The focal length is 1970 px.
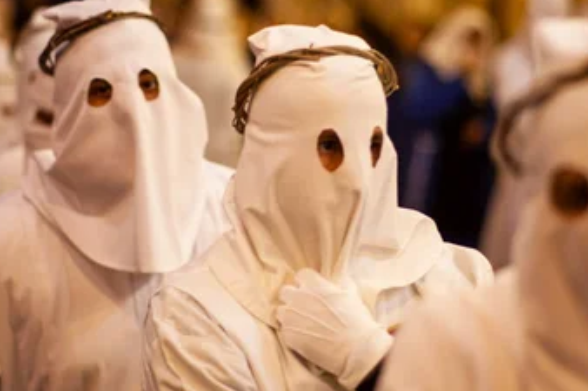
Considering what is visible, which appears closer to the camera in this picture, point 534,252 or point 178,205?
point 534,252

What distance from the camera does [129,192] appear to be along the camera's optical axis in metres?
5.84

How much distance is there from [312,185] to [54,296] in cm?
135

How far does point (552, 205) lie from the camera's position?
3441 mm

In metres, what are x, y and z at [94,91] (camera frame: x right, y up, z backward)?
(-0.60, 0.31, -5.90)

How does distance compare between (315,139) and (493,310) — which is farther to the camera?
(315,139)

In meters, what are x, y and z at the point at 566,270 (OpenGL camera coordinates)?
(0.48, -0.13, -3.45)

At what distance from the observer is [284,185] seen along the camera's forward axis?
484 cm

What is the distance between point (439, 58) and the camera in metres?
15.2

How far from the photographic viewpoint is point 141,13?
6.07 meters

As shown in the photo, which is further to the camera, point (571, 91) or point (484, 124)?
point (484, 124)

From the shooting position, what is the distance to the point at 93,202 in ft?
19.4

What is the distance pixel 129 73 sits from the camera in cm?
585

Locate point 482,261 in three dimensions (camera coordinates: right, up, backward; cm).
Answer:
(50, -17, -518)

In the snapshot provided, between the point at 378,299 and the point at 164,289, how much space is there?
0.54m

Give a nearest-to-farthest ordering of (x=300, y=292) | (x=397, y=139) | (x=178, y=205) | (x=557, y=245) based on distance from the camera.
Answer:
(x=557, y=245), (x=300, y=292), (x=178, y=205), (x=397, y=139)

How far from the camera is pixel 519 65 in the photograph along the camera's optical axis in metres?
13.0

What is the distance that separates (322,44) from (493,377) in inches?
58.5

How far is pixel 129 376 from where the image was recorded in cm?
585

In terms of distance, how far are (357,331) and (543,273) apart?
1.24 metres

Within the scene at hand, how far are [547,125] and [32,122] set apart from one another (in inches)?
163

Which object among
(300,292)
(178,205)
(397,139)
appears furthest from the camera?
(397,139)

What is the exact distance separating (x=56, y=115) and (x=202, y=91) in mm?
5808
